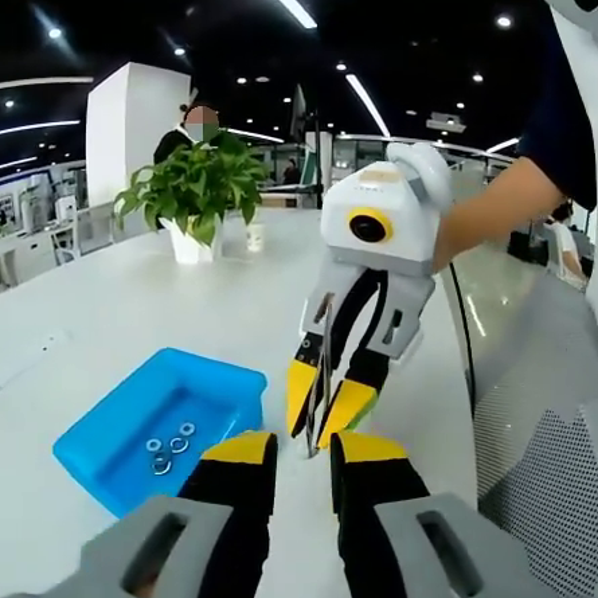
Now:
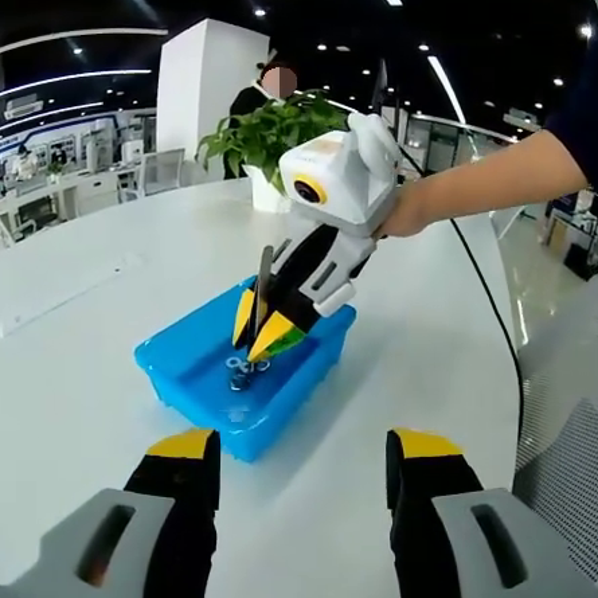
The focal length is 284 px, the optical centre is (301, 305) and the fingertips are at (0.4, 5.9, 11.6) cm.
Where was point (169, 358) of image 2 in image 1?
[89, 449]
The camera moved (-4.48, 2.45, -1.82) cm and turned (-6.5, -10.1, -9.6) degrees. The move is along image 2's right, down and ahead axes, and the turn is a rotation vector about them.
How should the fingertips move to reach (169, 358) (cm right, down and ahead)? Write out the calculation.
Same point in image 1: (89, 449)
Lens distortion: too large to triangulate
Depth by eye ≈ 22.5 cm
Right of the camera ≈ -11.4 cm
Down from the camera ≈ 4.6 cm
From the fingertips = (right, down, depth) - fingertips = (-11.4, 4.6, 22.5) - (0.4, 5.9, 11.6) = (-11.8, -1.3, 10.9) cm
Between the fingers? no
